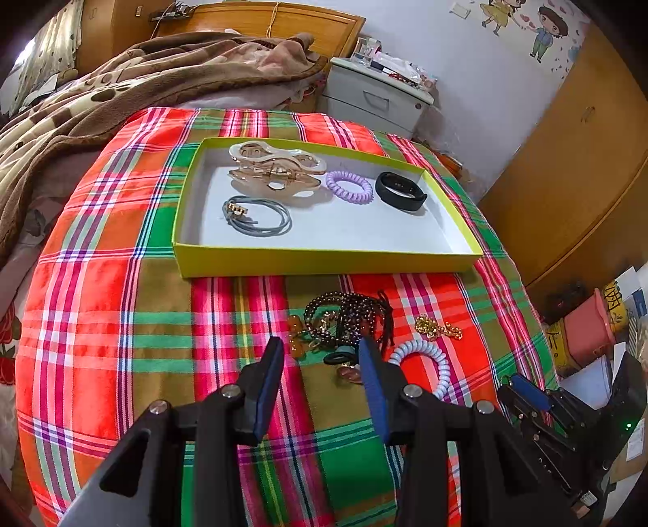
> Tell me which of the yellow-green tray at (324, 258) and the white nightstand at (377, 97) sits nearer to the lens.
The yellow-green tray.
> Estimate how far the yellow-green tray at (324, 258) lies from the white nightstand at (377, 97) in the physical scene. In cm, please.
It comes to 87.1cm.
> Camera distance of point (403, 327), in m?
That's 0.186m.
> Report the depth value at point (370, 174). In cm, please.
Roughly 28.5cm.
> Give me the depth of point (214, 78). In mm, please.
Somewhere near 403mm.
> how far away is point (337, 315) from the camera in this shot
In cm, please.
Estimated at 17.0cm.
